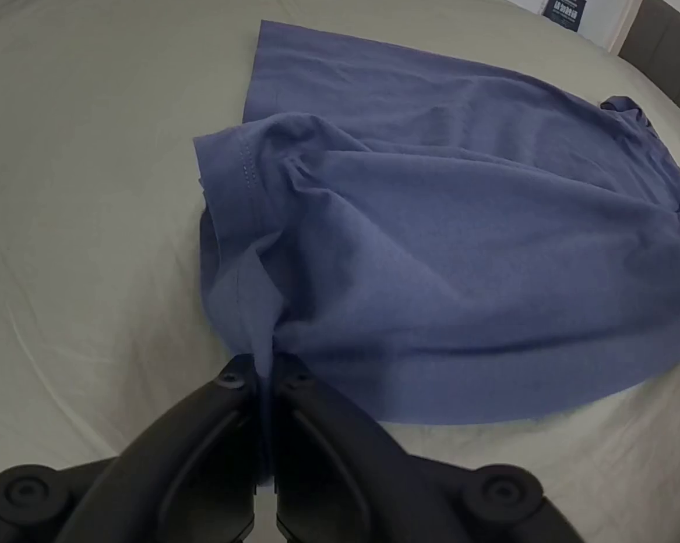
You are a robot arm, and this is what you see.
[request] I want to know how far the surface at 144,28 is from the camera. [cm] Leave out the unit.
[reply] 22.0
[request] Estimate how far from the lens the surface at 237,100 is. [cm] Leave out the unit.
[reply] 18.8
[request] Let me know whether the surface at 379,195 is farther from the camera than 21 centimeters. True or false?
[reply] False.
